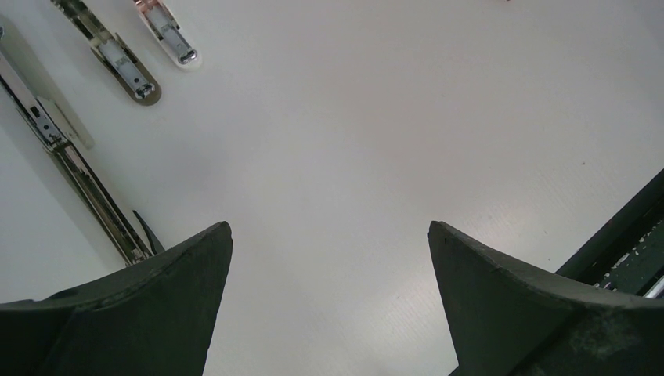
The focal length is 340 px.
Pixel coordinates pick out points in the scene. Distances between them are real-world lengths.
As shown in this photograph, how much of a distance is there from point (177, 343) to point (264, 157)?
25.1cm

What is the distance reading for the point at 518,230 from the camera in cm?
36.7

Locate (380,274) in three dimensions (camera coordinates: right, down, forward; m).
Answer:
(0.046, 0.084, 0.340)

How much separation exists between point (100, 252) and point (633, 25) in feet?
2.132

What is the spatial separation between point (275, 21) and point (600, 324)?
0.372 meters

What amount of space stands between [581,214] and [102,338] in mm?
453

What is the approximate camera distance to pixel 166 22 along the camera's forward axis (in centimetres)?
31.5

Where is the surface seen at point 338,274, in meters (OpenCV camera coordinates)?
(0.004, 0.082, 0.334)

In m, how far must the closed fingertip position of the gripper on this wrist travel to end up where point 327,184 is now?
0.194

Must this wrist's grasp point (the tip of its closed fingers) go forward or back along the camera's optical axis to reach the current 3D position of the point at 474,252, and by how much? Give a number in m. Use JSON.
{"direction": "back", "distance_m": 0.046}

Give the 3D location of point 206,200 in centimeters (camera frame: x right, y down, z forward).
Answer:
(-12.3, 0.9, 32.3)

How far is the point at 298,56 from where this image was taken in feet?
1.149

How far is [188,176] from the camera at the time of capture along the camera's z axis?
323mm

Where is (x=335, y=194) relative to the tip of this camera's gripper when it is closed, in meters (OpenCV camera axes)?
(0.003, -0.014, 0.192)

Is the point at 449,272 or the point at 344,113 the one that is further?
the point at 344,113

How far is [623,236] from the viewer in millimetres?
386

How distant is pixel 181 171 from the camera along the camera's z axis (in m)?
0.322

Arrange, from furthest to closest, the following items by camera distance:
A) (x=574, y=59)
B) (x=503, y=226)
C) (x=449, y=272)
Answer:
(x=574, y=59) > (x=503, y=226) > (x=449, y=272)

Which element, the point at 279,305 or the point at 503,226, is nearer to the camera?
the point at 279,305

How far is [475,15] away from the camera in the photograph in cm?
38.5

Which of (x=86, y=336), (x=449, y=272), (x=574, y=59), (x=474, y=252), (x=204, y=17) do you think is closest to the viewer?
(x=86, y=336)

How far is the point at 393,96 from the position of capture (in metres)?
0.361

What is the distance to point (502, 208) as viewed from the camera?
0.367 metres

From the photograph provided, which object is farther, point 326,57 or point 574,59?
point 574,59

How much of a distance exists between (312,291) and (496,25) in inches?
14.25

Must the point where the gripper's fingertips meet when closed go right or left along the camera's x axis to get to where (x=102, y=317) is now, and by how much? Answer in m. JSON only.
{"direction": "left", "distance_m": 0.044}

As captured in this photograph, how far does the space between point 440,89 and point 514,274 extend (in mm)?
320
